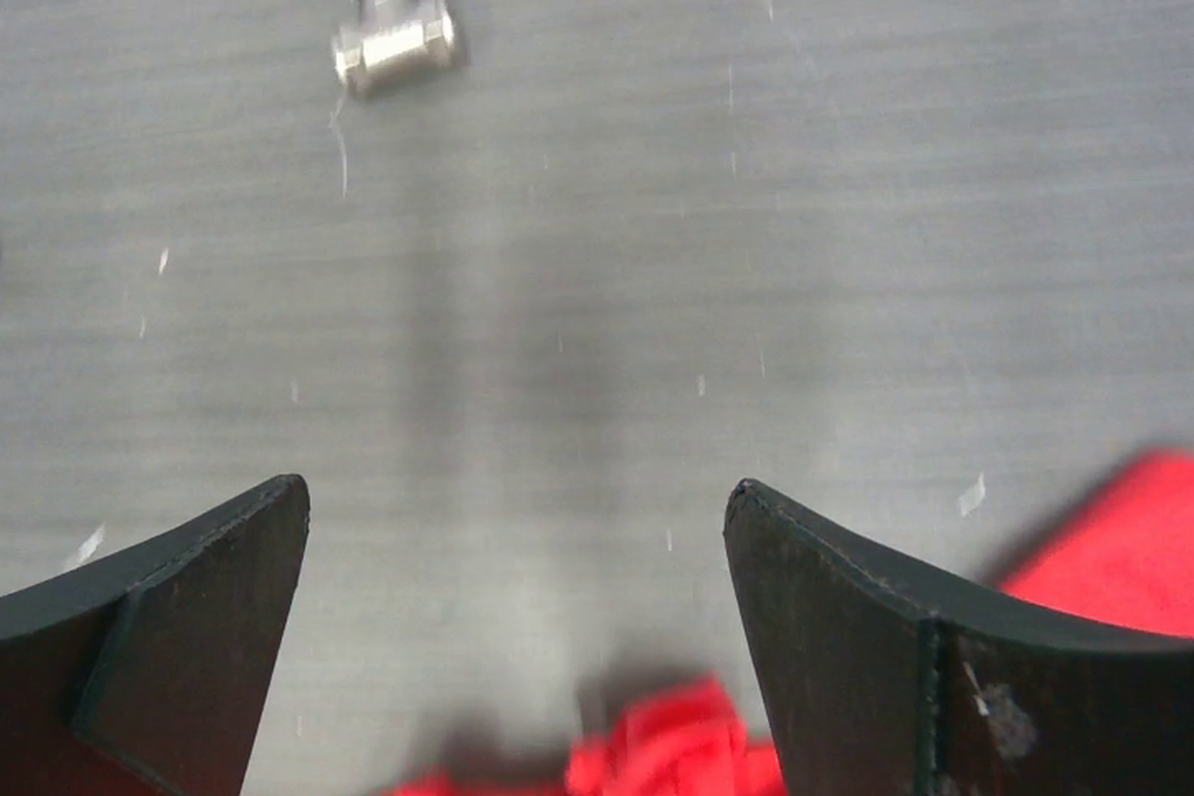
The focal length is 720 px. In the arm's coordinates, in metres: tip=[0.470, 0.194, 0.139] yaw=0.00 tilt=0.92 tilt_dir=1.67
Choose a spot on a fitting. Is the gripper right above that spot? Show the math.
Fitting: at (397, 47)
Going straight down, the gripper lands at: (558, 466)
Offset right in the image ~ -0.058 m
Offset up in the image ~ 0.156 m
Image right, in the arm's axes = (cos(yaw), sin(yaw)) = (cos(0.00), sin(0.00)) = (1.000, 0.000)
Image up, in the arm's axes = (-sin(yaw), cos(yaw)) = (0.000, 1.000)
Move = offset right * image right + offset up * image up = -0.058 * (1.000, 0.000) + 0.156 * (0.000, 1.000) = (-0.058, 0.156) m
New position = tip + move = (0.470, 0.194) + (-0.058, 0.156) = (0.412, 0.350) m
Distance to move = sqrt((-0.058)**2 + 0.156**2) = 0.166 m
Lined up (within 0.02 m)? 0.166 >= 0.02, so no
